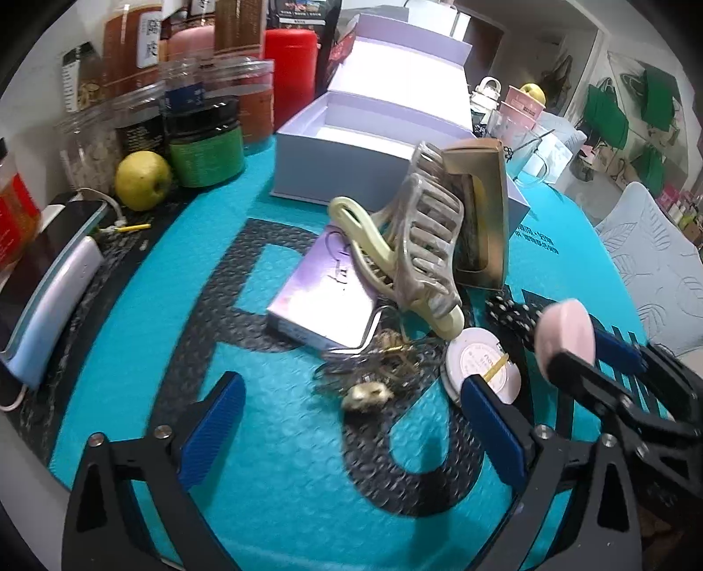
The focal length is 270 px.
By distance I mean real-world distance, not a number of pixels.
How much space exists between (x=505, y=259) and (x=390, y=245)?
0.080 meters

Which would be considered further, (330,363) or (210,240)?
(210,240)

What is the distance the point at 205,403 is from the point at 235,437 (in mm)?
34

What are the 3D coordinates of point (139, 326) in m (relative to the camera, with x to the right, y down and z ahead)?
(-0.125, 0.017, 0.123)

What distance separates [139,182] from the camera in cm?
15.4

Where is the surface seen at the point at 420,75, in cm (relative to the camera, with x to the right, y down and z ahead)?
(11.8, -37.0, 32.6)

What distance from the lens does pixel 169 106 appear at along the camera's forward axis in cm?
17.9

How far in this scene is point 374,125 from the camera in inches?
13.31

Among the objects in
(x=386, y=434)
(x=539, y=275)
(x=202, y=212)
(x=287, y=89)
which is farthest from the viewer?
(x=287, y=89)

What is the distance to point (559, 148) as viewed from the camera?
0.371m

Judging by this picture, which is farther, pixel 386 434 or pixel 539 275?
pixel 539 275

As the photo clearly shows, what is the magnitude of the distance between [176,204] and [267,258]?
0.116m

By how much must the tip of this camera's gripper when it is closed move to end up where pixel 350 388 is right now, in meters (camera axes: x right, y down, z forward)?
(0.001, 0.005, -0.017)

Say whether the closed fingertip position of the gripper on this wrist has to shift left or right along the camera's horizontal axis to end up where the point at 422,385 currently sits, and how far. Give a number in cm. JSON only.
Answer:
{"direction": "right", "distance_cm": 4.0}

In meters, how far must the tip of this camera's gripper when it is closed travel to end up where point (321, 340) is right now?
0.019

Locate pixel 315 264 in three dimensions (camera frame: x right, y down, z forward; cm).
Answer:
(-2.0, -1.9, 15.4)

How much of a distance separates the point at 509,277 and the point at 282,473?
0.745ft

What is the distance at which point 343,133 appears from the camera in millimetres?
327

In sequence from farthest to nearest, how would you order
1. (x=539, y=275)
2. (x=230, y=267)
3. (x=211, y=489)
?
1. (x=539, y=275)
2. (x=230, y=267)
3. (x=211, y=489)

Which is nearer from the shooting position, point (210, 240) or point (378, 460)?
point (378, 460)

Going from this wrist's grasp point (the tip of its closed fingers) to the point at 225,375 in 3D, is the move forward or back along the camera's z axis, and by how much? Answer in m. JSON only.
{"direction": "back", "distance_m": 0.029}

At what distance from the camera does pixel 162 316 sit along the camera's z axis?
0.429ft

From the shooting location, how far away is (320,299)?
141 millimetres

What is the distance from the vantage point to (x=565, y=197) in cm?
42.2

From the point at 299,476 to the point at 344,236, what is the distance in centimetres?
14.1

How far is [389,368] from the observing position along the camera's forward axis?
0.367ft

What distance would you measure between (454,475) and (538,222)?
35.6 centimetres
